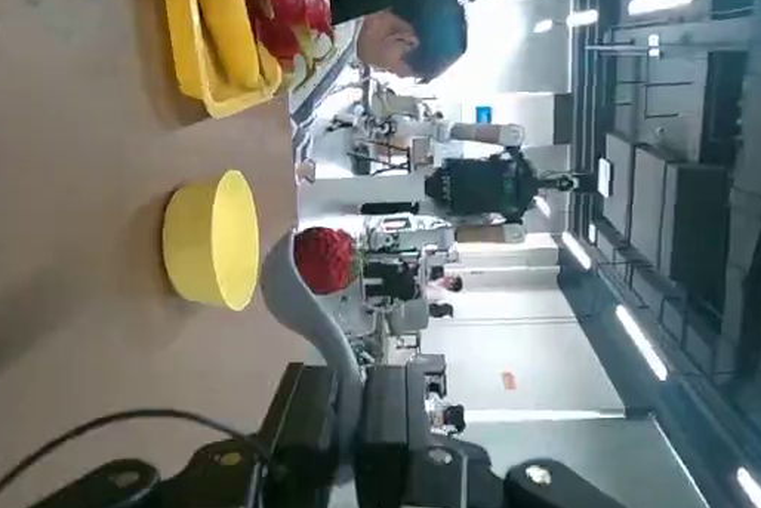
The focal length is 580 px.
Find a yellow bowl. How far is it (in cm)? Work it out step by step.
Location: (210, 222)
Endpoints: (210, 182), (210, 304)
Span in the image = 304 − 182 = 122 px
True span ≈ 9.6 cm
Distance from the camera = focal length × true span ÷ span in the image = 580 × 9.6 ÷ 122 = 45.6 cm
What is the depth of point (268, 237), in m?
0.742
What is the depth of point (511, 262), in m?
7.545
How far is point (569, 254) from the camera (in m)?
7.502
